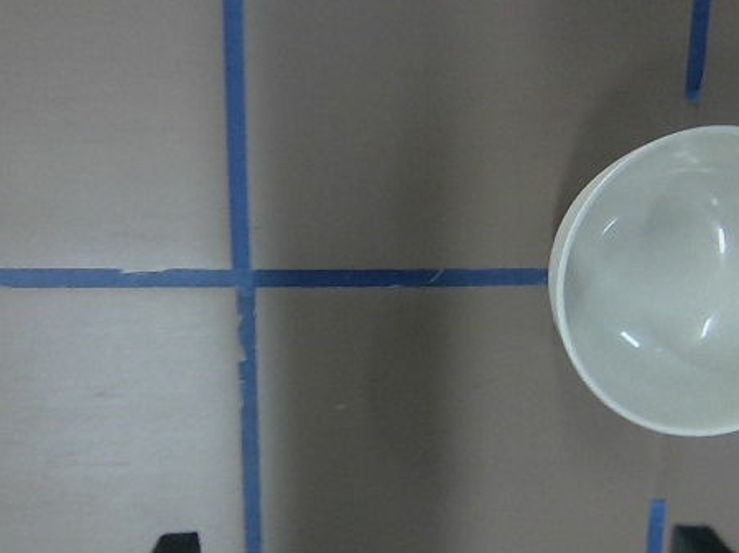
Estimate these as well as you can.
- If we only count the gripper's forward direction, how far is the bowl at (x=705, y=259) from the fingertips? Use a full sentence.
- Moving straight along its axis, the tool tip reaches the level of the bowl at (x=705, y=259) after 10.3 in.
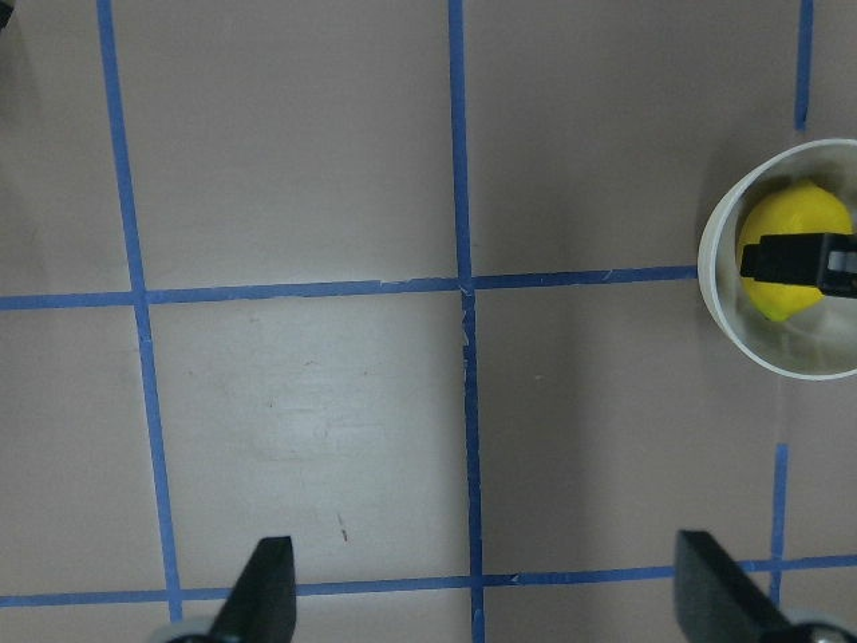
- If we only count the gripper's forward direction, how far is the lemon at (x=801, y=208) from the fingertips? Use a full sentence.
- Moving straight along its axis, the tool tip reaches the level of the lemon at (x=801, y=208) after 9.9 in.
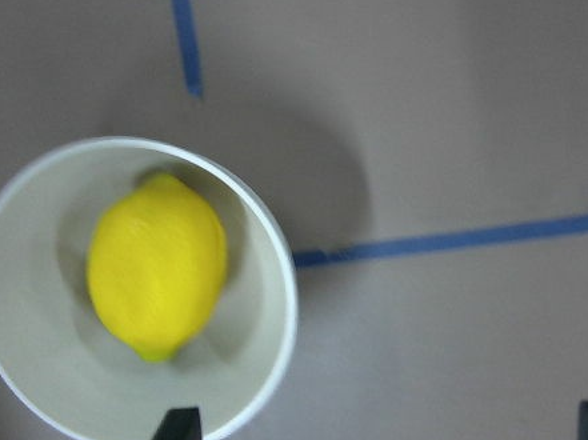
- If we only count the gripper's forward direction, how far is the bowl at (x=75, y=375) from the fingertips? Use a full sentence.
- Moving straight along its axis, the tool tip reaches the level of the bowl at (x=75, y=375) after 6.2 in.
